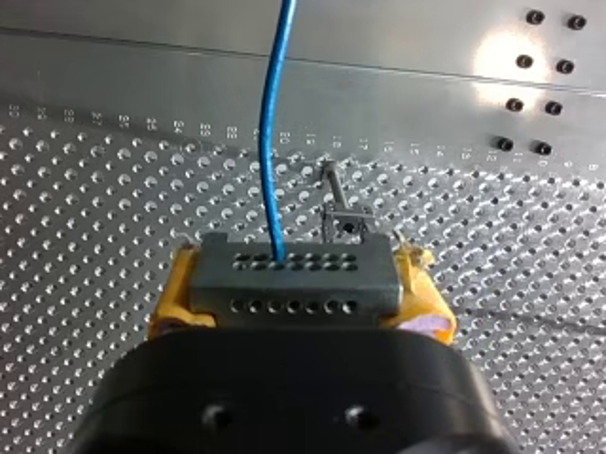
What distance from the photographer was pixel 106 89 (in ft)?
1.36

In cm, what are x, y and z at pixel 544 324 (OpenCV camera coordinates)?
(21.0, 8.5, 49.9)

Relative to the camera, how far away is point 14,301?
0.47 meters

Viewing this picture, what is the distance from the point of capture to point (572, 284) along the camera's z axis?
1.590 feet

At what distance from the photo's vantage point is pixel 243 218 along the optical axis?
0.45m

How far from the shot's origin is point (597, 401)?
0.53 metres

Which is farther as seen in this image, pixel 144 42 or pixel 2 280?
pixel 2 280

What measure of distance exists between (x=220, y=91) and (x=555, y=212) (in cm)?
28.1

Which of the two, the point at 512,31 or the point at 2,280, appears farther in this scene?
the point at 2,280

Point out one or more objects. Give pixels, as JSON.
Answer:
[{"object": "blue cable", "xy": [267, 122]}, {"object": "connector", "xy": [292, 263]}, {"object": "clip", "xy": [345, 220]}]

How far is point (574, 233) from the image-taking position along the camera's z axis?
0.47m

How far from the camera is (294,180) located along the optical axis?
1.463 ft

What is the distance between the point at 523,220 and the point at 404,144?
0.12 meters

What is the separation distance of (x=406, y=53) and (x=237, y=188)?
6.31 inches

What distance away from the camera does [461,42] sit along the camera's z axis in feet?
1.34

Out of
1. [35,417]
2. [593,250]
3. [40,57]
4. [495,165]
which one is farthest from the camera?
[35,417]

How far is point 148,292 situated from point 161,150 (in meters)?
0.12

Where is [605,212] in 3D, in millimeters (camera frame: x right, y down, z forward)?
(242, -11, 462)
